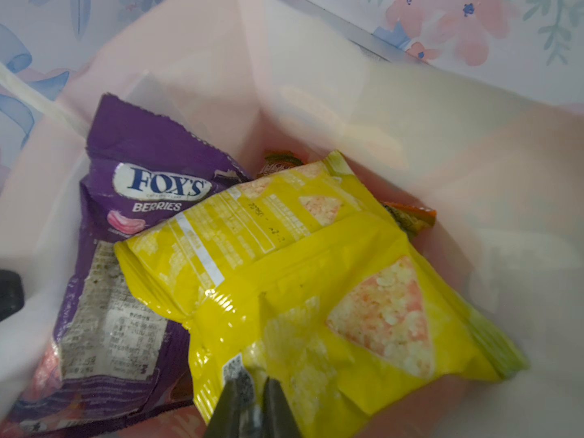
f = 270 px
How far should the fingers shift up or down, in the wrist frame, to be in line with the yellow packet near <305, 297>? Answer: 0.021 m up
Is the yellow packet near <305, 297> positioned to the left or right of the gripper in this frame? Answer: right
Please report the distance between the lens and the yellow packet near <305, 297>. Answer: roughly 0.105 m
